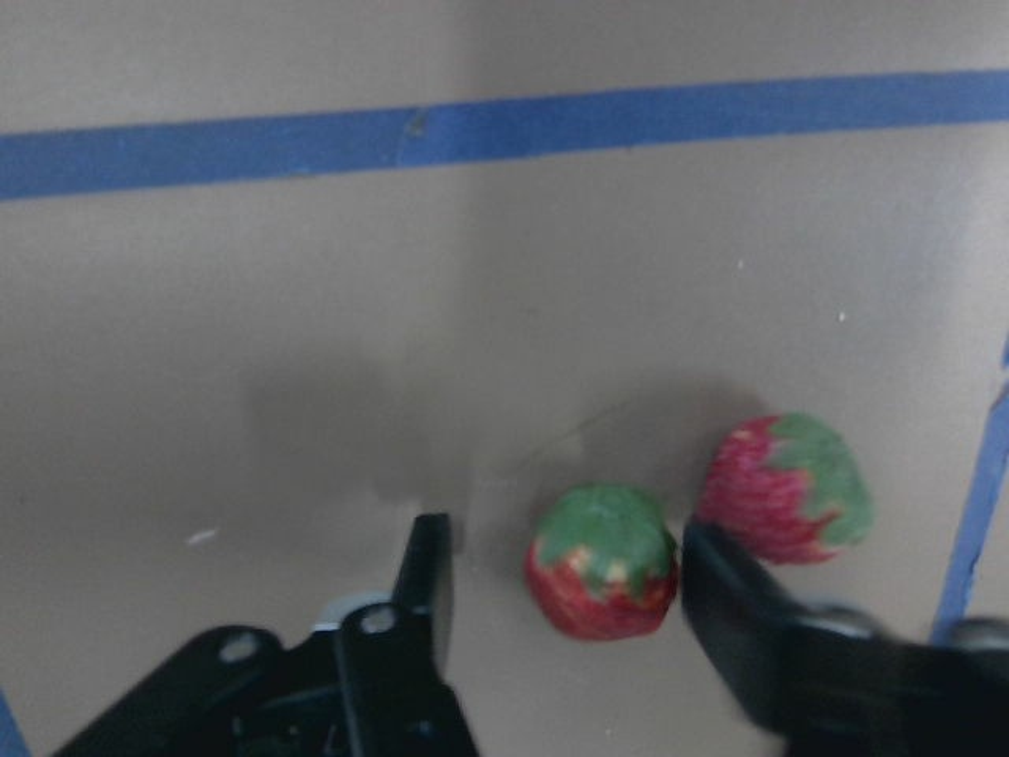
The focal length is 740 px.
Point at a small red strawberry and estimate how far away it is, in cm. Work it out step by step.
Position in the image: (601, 559)
Endpoints: (602, 484), (602, 639)
Size in pixels = 639 - 484 = 155 px
Actual size: about 3.0 cm
Depth = focal length * actual size / size in pixels = 740 * 3.0 / 155 = 14.3 cm
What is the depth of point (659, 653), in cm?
19.0
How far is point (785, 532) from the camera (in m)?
0.142
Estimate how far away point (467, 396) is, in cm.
14.8
